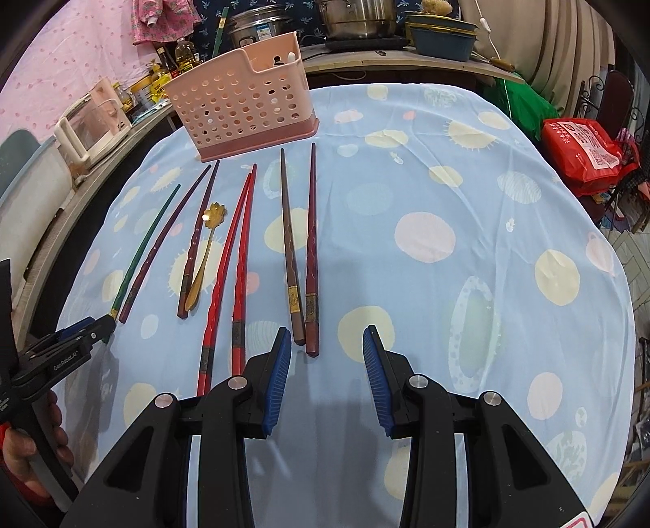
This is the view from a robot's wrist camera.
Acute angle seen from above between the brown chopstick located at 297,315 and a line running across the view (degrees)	84
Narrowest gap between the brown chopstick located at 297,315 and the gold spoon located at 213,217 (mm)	70
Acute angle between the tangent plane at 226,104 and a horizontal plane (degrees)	89
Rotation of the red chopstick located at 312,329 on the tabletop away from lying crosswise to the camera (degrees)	89
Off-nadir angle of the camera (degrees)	36
